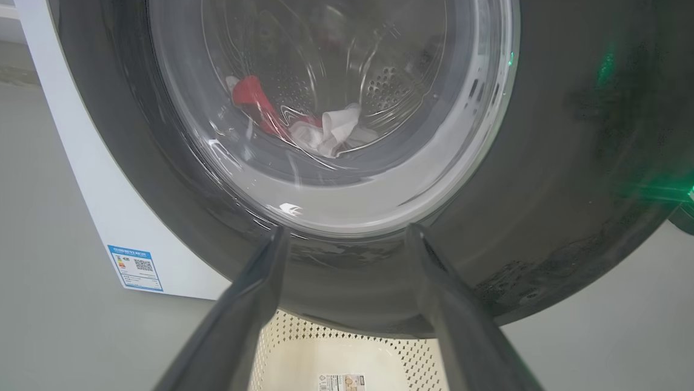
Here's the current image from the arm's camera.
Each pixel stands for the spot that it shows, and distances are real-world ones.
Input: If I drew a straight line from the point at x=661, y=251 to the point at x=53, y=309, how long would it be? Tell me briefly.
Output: Close to 62.0 inches.
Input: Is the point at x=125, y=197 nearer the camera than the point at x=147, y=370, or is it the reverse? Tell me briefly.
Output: The point at x=125, y=197, it seems.
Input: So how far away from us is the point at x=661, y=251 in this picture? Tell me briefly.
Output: Roughly 35.3 inches.
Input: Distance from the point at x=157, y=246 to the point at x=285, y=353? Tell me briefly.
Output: roughly 10.6 inches
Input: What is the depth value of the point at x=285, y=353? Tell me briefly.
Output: Roughly 19.4 inches.
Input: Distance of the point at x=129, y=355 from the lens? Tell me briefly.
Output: About 17.9 inches.
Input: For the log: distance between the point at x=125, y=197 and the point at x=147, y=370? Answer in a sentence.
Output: I get 10.8 inches.
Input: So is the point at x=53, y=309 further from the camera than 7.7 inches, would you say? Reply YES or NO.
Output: YES
